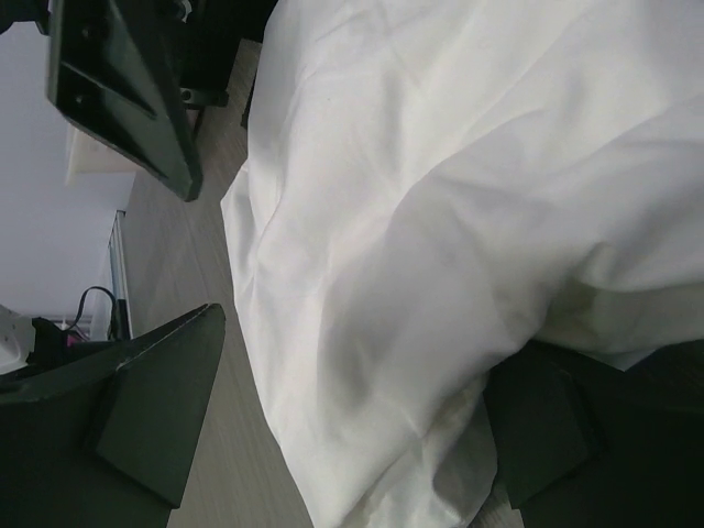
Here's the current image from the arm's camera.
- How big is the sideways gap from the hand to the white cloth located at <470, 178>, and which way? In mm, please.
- right by 34 mm
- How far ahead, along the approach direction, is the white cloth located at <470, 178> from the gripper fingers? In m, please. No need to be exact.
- 0.01 m
